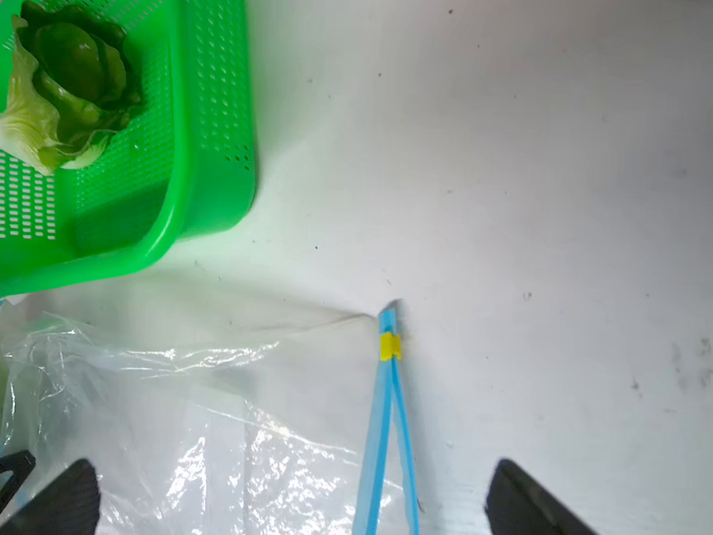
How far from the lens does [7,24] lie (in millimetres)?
330

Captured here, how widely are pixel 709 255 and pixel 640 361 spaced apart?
47 millimetres

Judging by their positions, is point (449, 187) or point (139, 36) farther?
point (139, 36)

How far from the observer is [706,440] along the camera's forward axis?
0.184 m

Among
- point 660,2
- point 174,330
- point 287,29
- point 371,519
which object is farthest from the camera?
point 174,330

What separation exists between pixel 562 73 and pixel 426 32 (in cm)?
7.6

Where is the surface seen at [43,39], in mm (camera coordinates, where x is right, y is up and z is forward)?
(-259, 177, 281)

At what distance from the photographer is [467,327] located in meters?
0.224

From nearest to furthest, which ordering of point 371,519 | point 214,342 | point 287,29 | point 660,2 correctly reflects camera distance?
point 660,2
point 371,519
point 287,29
point 214,342

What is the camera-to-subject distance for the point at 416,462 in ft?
0.772

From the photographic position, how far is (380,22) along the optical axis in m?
0.249

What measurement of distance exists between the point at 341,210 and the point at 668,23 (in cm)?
16.9

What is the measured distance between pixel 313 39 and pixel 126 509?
0.430 meters

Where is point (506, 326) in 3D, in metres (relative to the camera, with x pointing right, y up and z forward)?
(0.072, -0.027, 0.215)

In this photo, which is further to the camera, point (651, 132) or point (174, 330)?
point (174, 330)

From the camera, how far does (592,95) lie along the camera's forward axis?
0.661 ft

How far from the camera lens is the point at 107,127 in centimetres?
31.6

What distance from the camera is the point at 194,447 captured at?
0.319m

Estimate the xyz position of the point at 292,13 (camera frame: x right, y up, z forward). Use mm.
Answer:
(-49, 174, 280)

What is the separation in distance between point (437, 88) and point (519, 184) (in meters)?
0.069

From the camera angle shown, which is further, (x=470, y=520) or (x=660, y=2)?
(x=470, y=520)

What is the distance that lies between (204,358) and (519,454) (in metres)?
0.229

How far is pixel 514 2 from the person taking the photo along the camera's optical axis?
21.6cm
